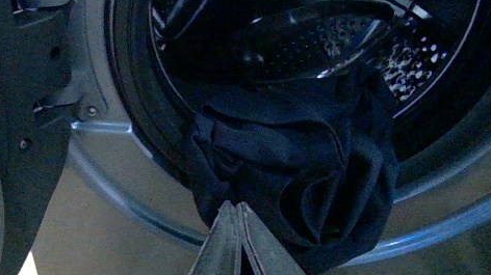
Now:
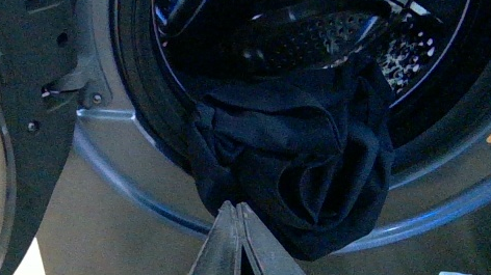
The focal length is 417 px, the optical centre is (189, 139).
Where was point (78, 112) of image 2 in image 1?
[73, 125]
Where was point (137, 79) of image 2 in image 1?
[134, 91]
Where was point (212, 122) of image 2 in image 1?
[211, 136]
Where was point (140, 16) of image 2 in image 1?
[137, 23]
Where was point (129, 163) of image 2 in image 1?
[126, 176]
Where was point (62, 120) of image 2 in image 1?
[56, 137]
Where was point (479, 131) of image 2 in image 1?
[486, 144]
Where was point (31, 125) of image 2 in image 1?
[23, 142]
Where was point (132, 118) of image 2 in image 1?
[129, 131]
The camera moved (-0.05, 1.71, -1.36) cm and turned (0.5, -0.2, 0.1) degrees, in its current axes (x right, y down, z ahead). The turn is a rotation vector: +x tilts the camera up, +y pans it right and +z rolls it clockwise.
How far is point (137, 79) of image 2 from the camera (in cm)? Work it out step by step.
Match in image 1: (134, 91)
Lens distortion: small
Without the rotation = (134, 91) rotated by (-0.5, 0.2, -0.1) degrees = (135, 95)
Shift in y = 95 - 79 = 16 px
Pixels from centre = 95 - 139 = -44 px
Depth = (focal length · move down - pixels from centre · move ahead) / shift = (417 · 1.71 - (-44) · (-1.36)) / 16 = (713.07 - 59.84) / 16 = 653.23 / 16 = 40.8 cm
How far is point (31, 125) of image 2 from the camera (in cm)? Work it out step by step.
Match in image 1: (23, 142)
Lens distortion: small
Without the rotation = (23, 142) rotated by (-0.5, 0.2, -0.1) degrees = (25, 146)
Shift in y = 146 - 125 = 21 px
Pixels from centre = 146 - 139 = 7 px
Depth = (focal length · move down - pixels from centre · move ahead) / shift = (417 · 1.71 - 7 · (-1.36)) / 21 = (713.07 - (-9.52)) / 21 = 722.59 / 21 = 34.4 cm
